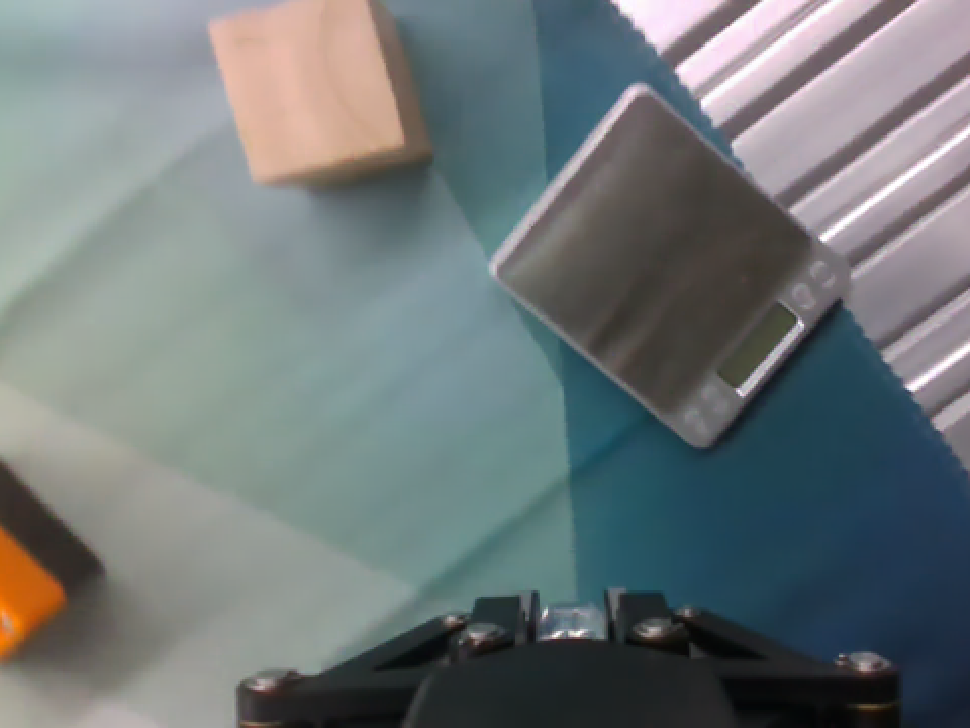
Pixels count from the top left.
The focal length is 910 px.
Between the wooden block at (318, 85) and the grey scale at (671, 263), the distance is 6.2 inches.
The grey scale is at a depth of 15.4 inches.
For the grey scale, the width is 5.0 inches.
